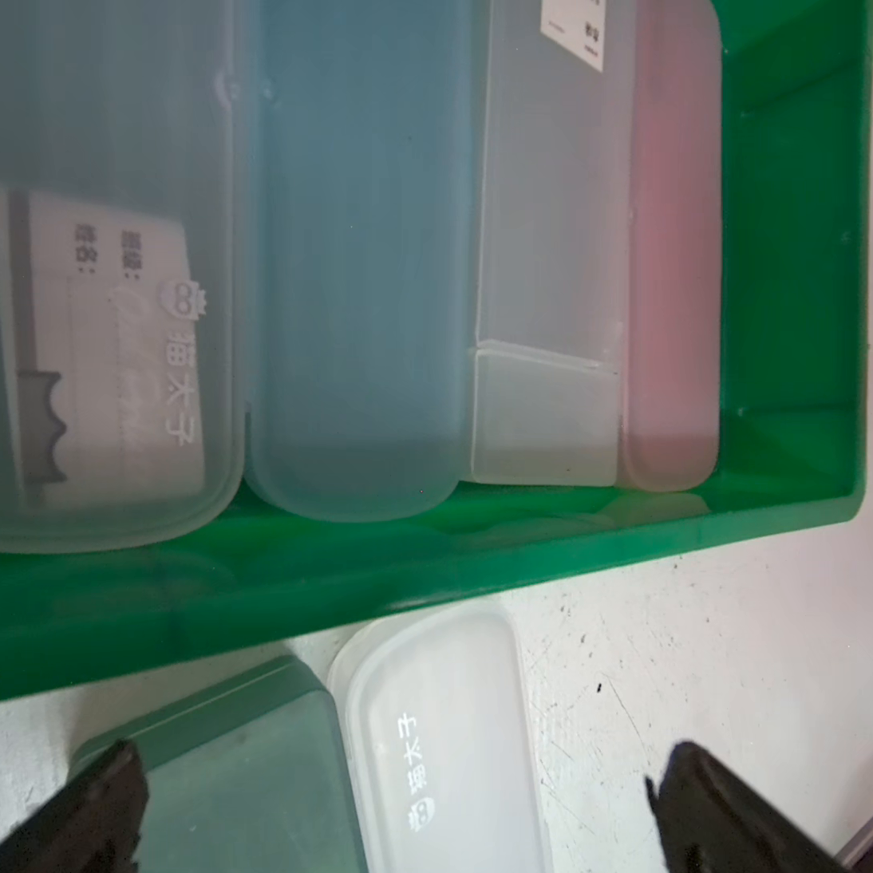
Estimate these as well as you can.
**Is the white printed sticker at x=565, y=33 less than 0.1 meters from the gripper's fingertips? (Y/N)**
N

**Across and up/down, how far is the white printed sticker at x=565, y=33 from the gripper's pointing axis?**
right 0.059 meters, up 0.132 meters

